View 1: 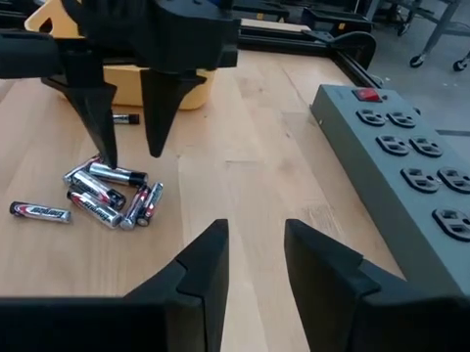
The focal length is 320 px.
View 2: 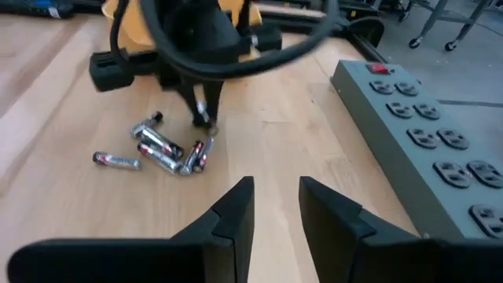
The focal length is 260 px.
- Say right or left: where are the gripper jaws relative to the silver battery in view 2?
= right
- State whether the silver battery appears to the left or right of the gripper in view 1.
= left
